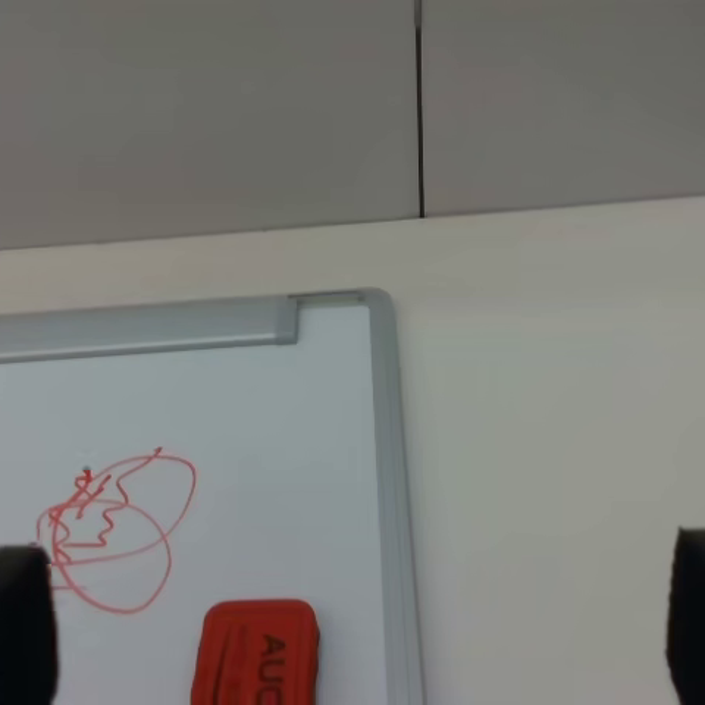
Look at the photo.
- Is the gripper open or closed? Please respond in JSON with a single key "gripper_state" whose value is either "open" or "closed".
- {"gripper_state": "open"}
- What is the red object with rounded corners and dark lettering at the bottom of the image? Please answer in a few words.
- A whiteboard eraser
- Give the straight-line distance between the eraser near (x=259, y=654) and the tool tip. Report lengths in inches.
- 13 inches
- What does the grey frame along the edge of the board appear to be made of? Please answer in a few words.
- Metal, probably aluminium
